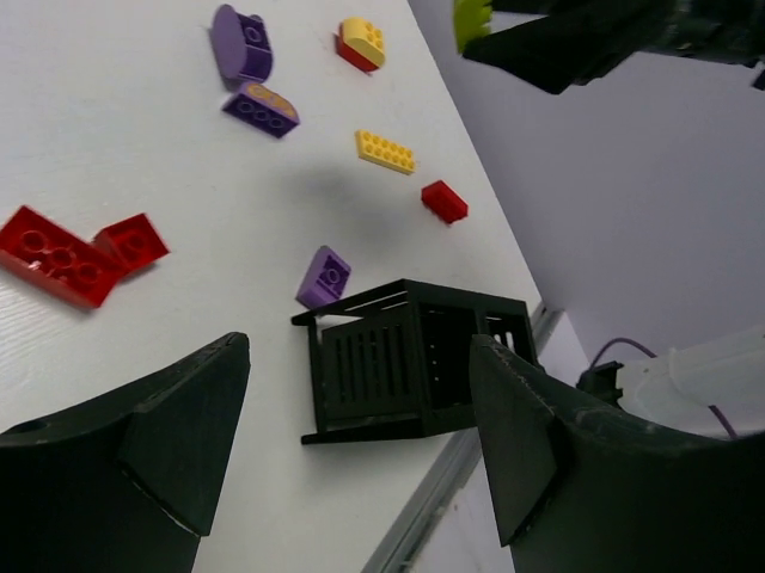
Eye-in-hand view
Were the rounded purple lego located at <245, 42> moved across to the gripper's other side, would it appear left of the gripper in the image? Return JSON.
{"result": "no"}
Imagine arms parked at each side of the frame. Which arm, left or right, would need to stretch less to reach the rounded purple lego located at <245, 42>? Return JSON.
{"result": "left"}
